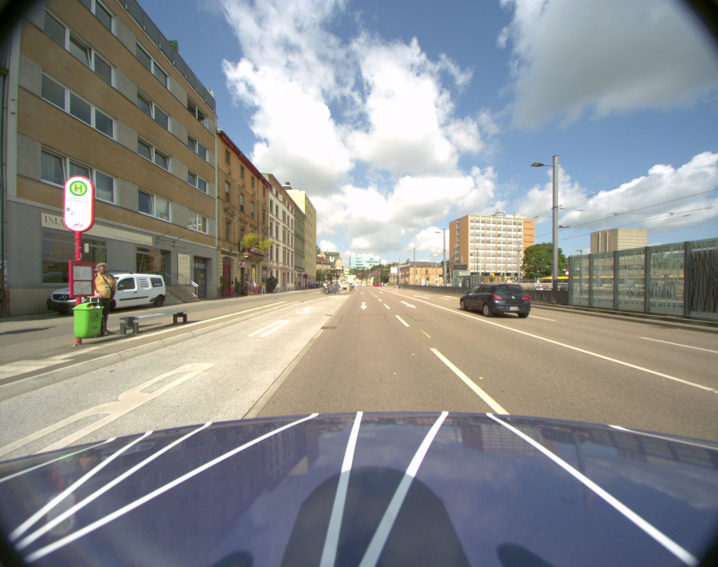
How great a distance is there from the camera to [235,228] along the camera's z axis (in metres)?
25.9

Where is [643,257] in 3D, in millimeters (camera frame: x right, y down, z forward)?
(11214, -1143, 10006)

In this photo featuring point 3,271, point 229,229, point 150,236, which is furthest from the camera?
point 229,229

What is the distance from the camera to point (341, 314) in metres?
13.3

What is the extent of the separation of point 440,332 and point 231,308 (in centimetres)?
1207

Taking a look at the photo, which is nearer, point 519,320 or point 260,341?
point 260,341

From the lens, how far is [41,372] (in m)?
4.11

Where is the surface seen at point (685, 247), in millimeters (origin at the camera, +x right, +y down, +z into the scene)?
(11234, -1334, 8721)

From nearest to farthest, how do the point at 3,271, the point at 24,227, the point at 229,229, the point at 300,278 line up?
the point at 3,271, the point at 24,227, the point at 229,229, the point at 300,278

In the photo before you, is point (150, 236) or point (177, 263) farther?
point (177, 263)

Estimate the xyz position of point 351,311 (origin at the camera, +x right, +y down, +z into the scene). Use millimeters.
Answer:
(-514, 1457, 14424)

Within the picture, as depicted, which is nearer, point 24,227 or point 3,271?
point 3,271

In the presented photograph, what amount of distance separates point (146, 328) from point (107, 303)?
82.5 inches

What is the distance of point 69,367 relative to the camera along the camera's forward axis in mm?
4413

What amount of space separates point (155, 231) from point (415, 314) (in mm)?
16934

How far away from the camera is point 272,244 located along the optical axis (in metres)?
37.3

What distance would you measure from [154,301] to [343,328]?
435 inches

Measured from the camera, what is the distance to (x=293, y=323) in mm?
10114

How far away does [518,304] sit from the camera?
29.9 ft

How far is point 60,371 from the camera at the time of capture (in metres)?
4.17

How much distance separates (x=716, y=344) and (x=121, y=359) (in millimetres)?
14412

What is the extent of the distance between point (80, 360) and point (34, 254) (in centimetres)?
983

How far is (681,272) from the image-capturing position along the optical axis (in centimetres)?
890
